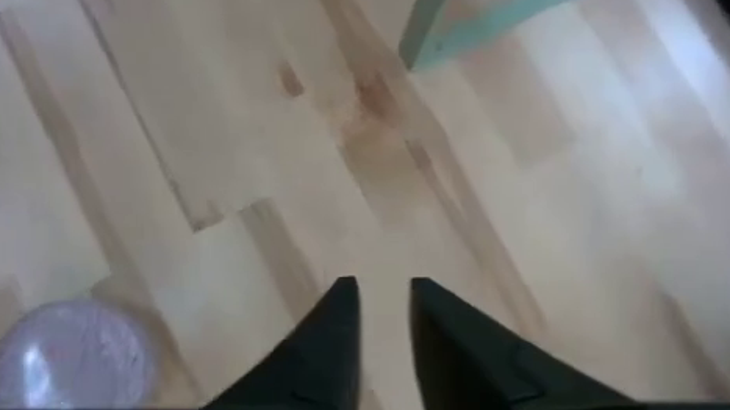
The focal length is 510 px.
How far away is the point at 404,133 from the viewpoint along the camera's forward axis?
0.941 ft

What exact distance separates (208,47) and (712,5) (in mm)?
322

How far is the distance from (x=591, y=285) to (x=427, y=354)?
0.747 ft

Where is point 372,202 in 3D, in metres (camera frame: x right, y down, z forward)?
(0.004, -0.001, 0.275)

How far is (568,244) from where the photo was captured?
0.289 metres

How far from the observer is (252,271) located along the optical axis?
0.257 m

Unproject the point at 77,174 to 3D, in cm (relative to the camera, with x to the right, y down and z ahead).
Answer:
(-14.7, -1.6, 25.3)

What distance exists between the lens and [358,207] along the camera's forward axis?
0.274m

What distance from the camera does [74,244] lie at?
0.246 m

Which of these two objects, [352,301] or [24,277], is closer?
[352,301]

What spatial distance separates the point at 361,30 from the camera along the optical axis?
0.296 meters

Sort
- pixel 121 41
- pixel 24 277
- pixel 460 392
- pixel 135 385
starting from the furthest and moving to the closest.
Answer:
pixel 121 41 > pixel 24 277 > pixel 135 385 > pixel 460 392

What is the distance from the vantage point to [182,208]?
0.847ft

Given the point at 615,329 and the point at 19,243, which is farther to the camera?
the point at 615,329

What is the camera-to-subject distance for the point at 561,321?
0.278m

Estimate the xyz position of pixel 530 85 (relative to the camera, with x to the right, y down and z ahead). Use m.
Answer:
(0.098, -0.071, 0.307)

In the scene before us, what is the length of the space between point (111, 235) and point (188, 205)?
0.040 m

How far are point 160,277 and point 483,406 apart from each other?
0.716 ft

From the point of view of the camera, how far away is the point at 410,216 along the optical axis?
277 millimetres

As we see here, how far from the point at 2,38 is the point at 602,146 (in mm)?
339

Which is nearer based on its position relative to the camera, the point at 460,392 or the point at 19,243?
the point at 460,392

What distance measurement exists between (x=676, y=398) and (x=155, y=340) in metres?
0.278

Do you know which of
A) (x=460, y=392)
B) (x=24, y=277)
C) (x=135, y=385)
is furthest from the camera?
(x=24, y=277)
